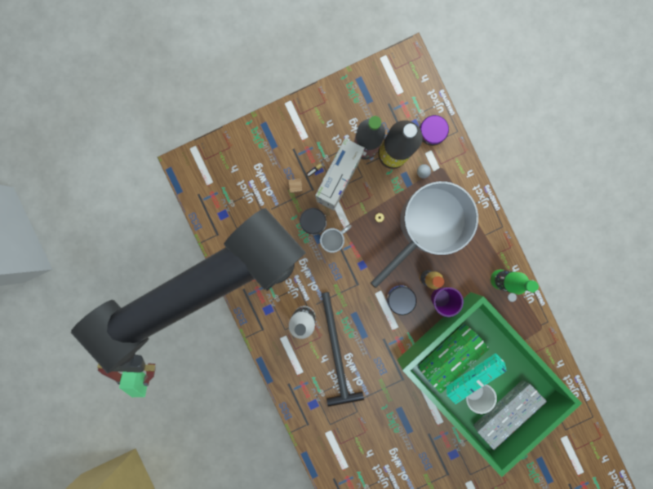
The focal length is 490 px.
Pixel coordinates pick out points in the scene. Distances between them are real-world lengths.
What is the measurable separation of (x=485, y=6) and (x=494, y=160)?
65.9cm

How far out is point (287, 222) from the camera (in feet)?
4.776

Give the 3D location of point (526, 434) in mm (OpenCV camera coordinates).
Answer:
(567, 542, 1382)

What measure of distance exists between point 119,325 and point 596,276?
1.943 metres

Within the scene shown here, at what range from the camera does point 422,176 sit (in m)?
1.422

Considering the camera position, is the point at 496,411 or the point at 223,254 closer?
the point at 223,254

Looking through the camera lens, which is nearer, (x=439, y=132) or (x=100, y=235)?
(x=439, y=132)

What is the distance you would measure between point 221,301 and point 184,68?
101.5cm

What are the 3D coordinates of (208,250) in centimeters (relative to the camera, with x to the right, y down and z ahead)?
(-35.3, 1.8, 145.7)

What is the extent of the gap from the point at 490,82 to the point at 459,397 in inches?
54.15

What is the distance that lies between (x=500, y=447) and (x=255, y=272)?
41.34 inches

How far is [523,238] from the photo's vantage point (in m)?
2.077

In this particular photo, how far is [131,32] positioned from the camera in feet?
6.828

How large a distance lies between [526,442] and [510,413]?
0.085 meters

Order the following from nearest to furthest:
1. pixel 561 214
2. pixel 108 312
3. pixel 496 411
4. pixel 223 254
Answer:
pixel 223 254
pixel 108 312
pixel 496 411
pixel 561 214

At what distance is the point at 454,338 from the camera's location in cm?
140.6

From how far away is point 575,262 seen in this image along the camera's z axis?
2076mm

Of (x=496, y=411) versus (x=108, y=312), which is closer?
(x=108, y=312)

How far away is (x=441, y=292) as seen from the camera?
1.449 meters

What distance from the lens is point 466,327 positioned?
1.407 m

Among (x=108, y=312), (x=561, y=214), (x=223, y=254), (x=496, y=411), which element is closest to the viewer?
(x=223, y=254)

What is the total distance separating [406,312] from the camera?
55.86 inches

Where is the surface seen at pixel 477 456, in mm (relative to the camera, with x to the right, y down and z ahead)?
(453, 637, 1456)
